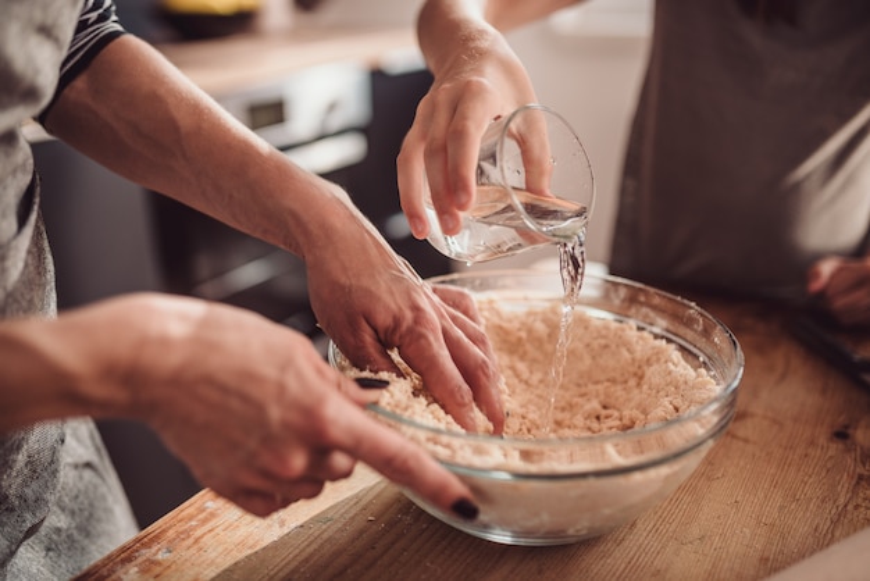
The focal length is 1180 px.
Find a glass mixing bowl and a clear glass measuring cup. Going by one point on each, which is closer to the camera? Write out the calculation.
Glass mixing bowl: pixel (587, 462), depth ≈ 67.1 cm
Clear glass measuring cup: pixel (523, 189), depth ≈ 80.8 cm
Depths: 67.1 < 80.8
Closer: glass mixing bowl
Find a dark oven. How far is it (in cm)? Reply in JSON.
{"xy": [321, 143], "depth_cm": 175.2}
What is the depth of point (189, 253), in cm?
151.5
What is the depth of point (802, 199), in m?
1.133
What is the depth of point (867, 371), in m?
0.911
